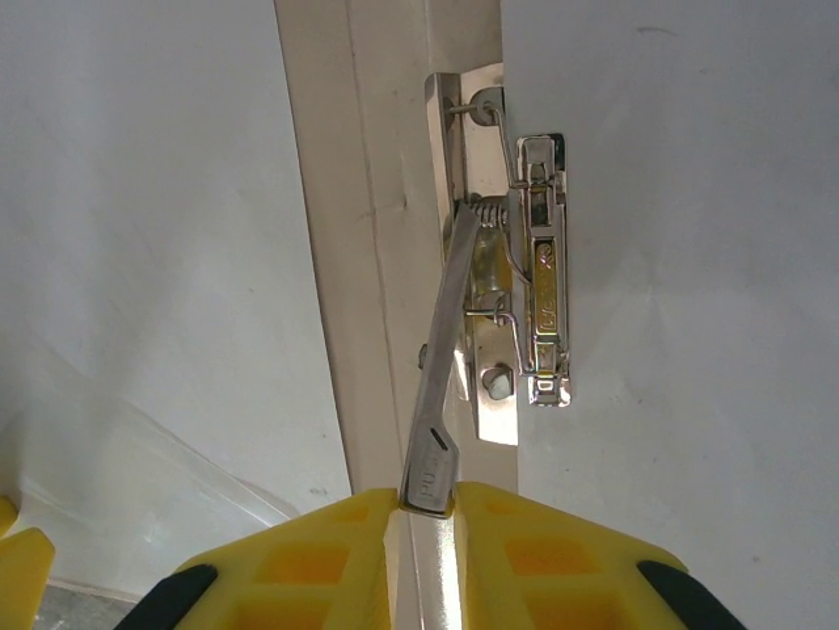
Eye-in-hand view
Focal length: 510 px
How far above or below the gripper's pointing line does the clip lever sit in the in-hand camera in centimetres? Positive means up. 1.9
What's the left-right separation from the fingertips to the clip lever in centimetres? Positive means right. 0.4
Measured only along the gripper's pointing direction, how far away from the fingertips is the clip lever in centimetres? 2.2
